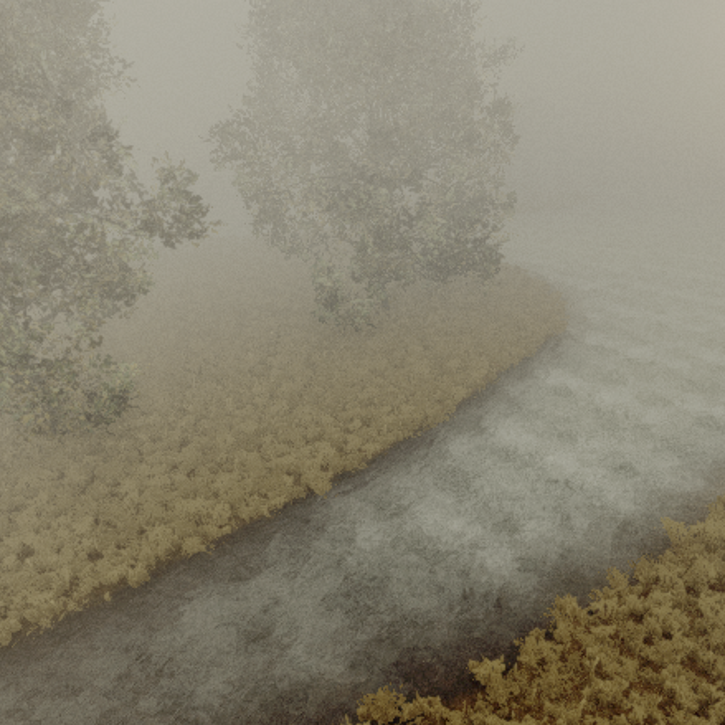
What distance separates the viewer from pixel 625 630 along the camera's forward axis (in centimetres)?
985

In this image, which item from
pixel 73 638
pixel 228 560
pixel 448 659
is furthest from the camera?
pixel 228 560

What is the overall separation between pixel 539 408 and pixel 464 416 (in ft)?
9.38

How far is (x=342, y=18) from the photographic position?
22.7 metres

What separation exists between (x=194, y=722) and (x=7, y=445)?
13.9 metres

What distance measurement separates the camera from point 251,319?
31012 mm

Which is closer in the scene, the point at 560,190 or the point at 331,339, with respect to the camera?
the point at 331,339

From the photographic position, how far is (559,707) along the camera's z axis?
28.3 feet

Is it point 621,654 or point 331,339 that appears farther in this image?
point 331,339

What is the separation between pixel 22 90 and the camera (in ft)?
41.4

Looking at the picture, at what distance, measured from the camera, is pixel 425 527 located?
13.8m

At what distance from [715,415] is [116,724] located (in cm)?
1945

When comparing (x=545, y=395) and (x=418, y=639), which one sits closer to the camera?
(x=418, y=639)

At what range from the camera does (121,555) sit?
13.6 metres

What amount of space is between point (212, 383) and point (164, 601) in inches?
435

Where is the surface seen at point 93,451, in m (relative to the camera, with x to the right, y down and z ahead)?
(-9.08, 3.10, 18.18)

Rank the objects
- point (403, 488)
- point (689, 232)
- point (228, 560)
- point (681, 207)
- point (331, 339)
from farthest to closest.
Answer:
point (681, 207) → point (689, 232) → point (331, 339) → point (403, 488) → point (228, 560)

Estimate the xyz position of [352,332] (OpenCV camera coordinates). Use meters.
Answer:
(-0.44, -1.39, 26.83)

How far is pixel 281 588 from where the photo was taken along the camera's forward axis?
40.1 ft

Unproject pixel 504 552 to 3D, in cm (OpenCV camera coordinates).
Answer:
(354, 475, 1267)

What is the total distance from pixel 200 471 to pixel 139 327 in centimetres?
1663

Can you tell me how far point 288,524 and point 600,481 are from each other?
9077 millimetres
